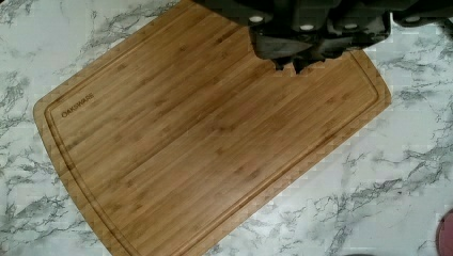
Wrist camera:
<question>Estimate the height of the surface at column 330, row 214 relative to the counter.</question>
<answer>0.0 in</answer>
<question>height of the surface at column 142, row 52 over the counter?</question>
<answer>0.6 in</answer>
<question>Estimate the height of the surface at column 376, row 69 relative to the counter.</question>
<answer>0.7 in</answer>
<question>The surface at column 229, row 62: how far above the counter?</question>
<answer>0.6 in</answer>
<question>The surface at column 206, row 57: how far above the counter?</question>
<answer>0.6 in</answer>
